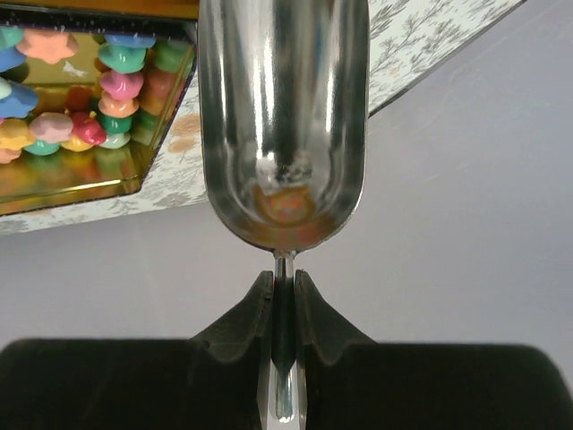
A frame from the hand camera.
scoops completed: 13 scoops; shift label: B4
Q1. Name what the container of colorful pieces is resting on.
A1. A patterned white and grey surface

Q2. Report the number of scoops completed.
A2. 13 scoops

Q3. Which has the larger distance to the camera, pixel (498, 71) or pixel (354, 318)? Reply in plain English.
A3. Checking pixel (498, 71) against pixel (354, 318), the farther from the camera turns out to be pixel (354, 318).

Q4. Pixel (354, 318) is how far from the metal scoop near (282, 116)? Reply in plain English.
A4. The 3D distance between the metal scoop near (282, 116) and pixel (354, 318) comes to 50.7 centimetres.

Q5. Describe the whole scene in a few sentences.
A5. A metal scoop with a narrow handle is held between dark gripper fingers at the bottom of the view. At the upper left, a shiny gold-toned container with a dark rim holds small, rounded pieces in colors such as pink, green, blue and yellow. The container sits on a white and grey patterned surface, with a plain pale grey area beyond it.

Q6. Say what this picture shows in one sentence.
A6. A black gripper holds a shiny metal scoop above a pale surface, near a container of colorful pieces on a patterned white and grey surface.

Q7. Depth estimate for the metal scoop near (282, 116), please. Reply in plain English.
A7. From the lens, the metal scoop near (282, 116) is about 11.7 centimetres away.

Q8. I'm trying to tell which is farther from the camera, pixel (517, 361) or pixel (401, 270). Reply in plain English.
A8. Of the two, pixel (517, 361) and pixel (401, 270), the farther is pixel (401, 270).

